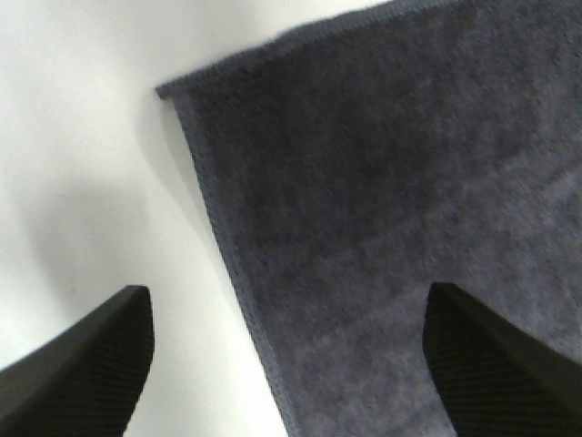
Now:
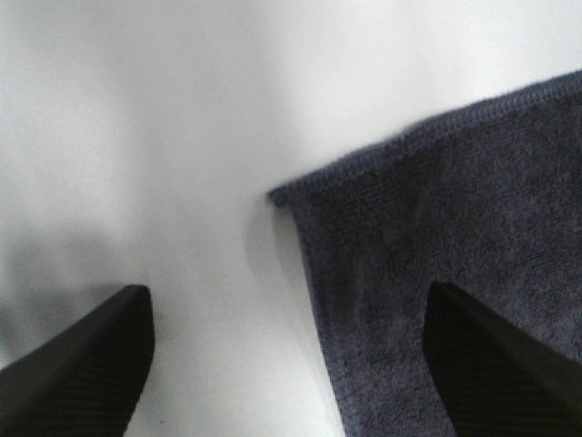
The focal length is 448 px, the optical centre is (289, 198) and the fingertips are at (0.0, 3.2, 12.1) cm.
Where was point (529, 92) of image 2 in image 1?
[390, 5]
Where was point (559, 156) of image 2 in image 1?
[420, 63]
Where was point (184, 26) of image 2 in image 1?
out of view
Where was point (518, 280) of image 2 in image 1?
[388, 175]
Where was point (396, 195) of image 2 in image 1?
[268, 92]
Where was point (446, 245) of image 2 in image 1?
[321, 142]
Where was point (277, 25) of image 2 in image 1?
out of view
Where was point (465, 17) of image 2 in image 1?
out of view
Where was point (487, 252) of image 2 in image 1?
[358, 149]
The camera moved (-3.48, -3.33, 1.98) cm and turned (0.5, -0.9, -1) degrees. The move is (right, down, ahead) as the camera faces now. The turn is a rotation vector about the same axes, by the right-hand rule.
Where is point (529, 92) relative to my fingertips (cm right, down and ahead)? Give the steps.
In image 1: (390, 5)
Lens distortion: small
Corrected for the turn = (390, 5) rotated by (-0.5, 0.9, 1) degrees = (400, 11)
Parallax in x = 400 − 529 = -129 px
Pixels from centre = 400 − 289 = 111 px
Depth = (focal length × move right − pixels from centre × move ahead) ÷ parallax = (448 × (-3.48) − 111 × 1.98) ÷ (-129) = (-1559.04 − 219.78) ÷ (-129) = -1778.82 ÷ (-129) = 13.8 cm
Right of the camera = (x − centre x) × depth ÷ focal length = (529 − 289) × 13.8 ÷ 448 = 7.4 cm
Down from the camera = (y − centre y) × depth ÷ focal length = (92 − 198) × 13.8 ÷ 448 = -3.3 cm
From the fingertips = (right, down, depth) − fingertips = (7.4, -3.3, 13.8) − (0.0, 3.2, 12.1) = (7.4, -6.5, 1.7) cm
If I closed now, would that point be between the fingertips? no
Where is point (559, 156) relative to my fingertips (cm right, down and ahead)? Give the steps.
In image 1: (420, 63)
Lens distortion: small
Corrected for the turn = (420, 63) rotated by (-0.5, 0.9, 1) degrees = (430, 69)
Parallax in x = 430 − 559 = -129 px
Pixels from centre = 430 − 289 = 141 px
Depth = (focal length × move right − pixels from centre × move ahead) ÷ parallax = (448 × (-3.48) − 141 × 1.98) ÷ (-129) = (-1559.04 − 279.18) ÷ (-129) = -1838.22 ÷ (-129) = 14.2 cm
Right of the camera = (x − centre x) × depth ÷ focal length = (559 − 289) × 14.2 ÷ 448 = 8.6 cm
Down from the camera = (y − centre y) × depth ÷ focal length = (156 − 198) × 14.2 ÷ 448 = -1.3 cm
From the fingertips = (right, down, depth) − fingertips = (8.6, -1.3, 14.2) − (0.0, 3.2, 12.1) = (8.6, -4.5, 2.1) cm
If I closed now, would that point be between the fingertips? no
